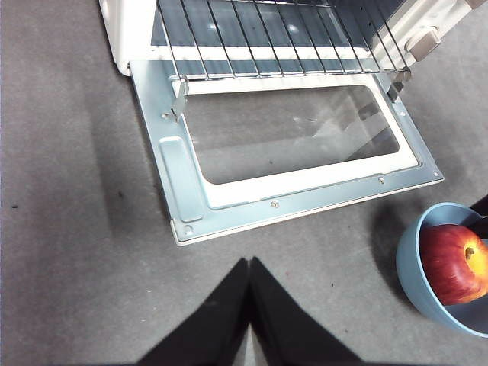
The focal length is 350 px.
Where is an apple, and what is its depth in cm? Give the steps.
Pixel: (453, 252)
Endpoints: (450, 224), (460, 302)
Span in the image = √((460 − 450)² + (302 − 224)²) = 79 px
Actual span ≈ 6.9 cm
Distance = focal length × actual span ÷ span in the image = 350 × 6.9 ÷ 79 = 30.6 cm
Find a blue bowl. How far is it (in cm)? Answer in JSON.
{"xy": [468, 318], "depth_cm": 31.8}
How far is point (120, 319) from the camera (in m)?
0.251
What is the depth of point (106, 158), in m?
0.296
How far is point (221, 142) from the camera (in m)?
0.344
